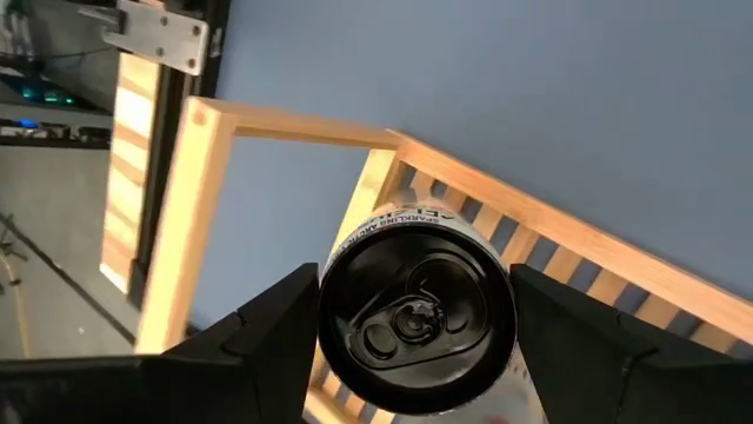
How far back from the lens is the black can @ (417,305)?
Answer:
97 mm
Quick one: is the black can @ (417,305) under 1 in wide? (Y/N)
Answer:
N
